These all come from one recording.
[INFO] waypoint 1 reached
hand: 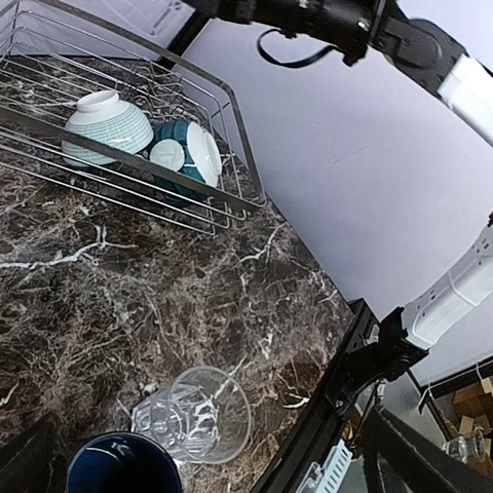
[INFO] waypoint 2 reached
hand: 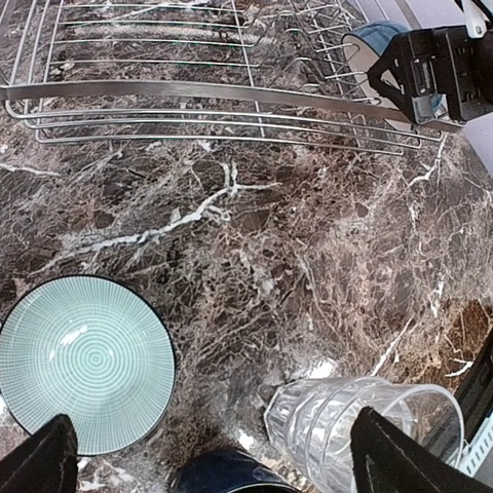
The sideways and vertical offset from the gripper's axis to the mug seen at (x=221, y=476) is 0 inches right and 5 inches down.
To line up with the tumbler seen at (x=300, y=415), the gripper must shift right.
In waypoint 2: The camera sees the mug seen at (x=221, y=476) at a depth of 7 inches.
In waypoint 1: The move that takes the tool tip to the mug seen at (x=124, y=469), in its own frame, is 3 inches left, 8 inches down and 4 inches forward.
